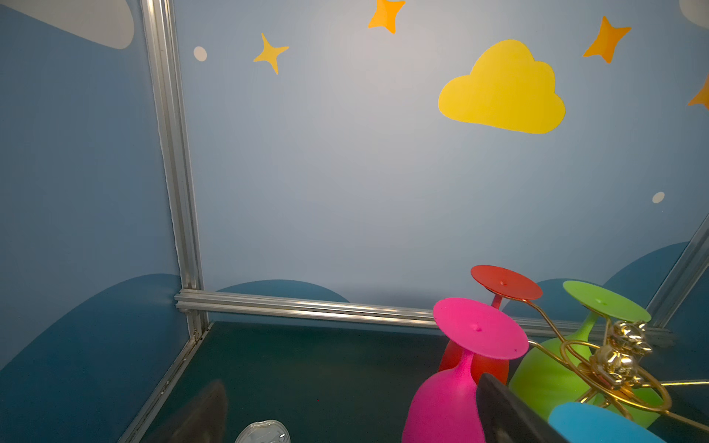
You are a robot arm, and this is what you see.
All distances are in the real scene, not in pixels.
How far is the spot at (445, 374) located from the spot at (286, 213)? No need to be exact.
Answer:
40 centimetres
How far would I have to move to get from the spot at (56, 214) to the spot at (437, 156) in a straight line? No need to be exact.
Answer:
58 centimetres
which is nearer, the spot at (381, 79) or the spot at (56, 214)
Answer:
the spot at (56, 214)
Is the separation between the spot at (286, 213) and the camera under 100 centimetres? Answer yes or no.
Answer:
yes
Can you tell if the spot at (445, 374) is closer to the camera than the spot at (53, 141)? Answer yes or no.
Answer:
yes
